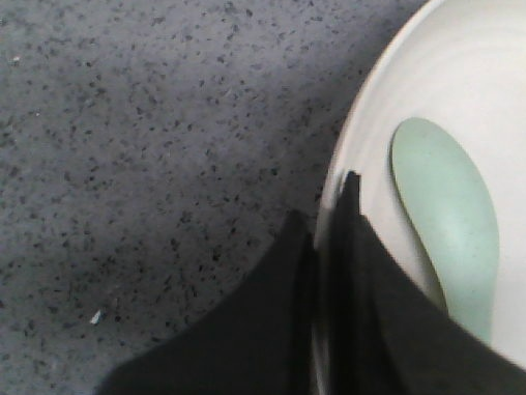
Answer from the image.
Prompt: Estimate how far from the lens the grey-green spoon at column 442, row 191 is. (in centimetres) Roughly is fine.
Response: That's 19 cm.

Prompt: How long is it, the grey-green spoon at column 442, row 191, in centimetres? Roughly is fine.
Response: Roughly 8 cm at its longest.

